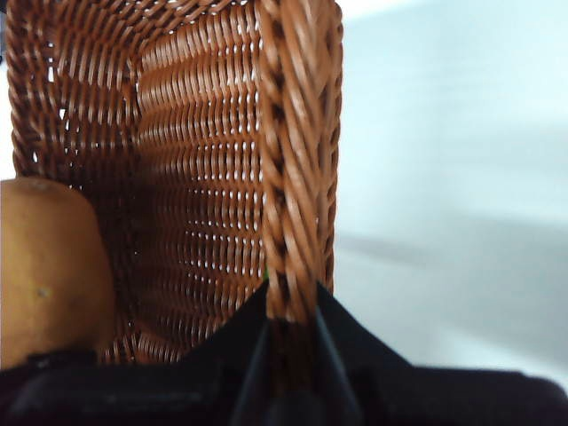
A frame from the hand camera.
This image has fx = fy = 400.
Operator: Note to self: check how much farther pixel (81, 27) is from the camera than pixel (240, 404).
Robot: That's about 14.4 centimetres.
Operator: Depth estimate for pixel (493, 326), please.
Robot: Somewhere near 22.1 centimetres.
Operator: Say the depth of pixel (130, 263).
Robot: The camera is 24.6 centimetres from pixel (130, 263).
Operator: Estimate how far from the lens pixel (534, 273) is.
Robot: Roughly 21.5 centimetres.
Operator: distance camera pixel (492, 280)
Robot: Roughly 22.6 centimetres from the viewpoint.
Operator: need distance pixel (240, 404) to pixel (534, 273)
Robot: Just about 19.9 centimetres.
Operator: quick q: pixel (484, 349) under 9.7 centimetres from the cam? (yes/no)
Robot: no
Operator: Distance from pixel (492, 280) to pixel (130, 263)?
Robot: 21.3 centimetres
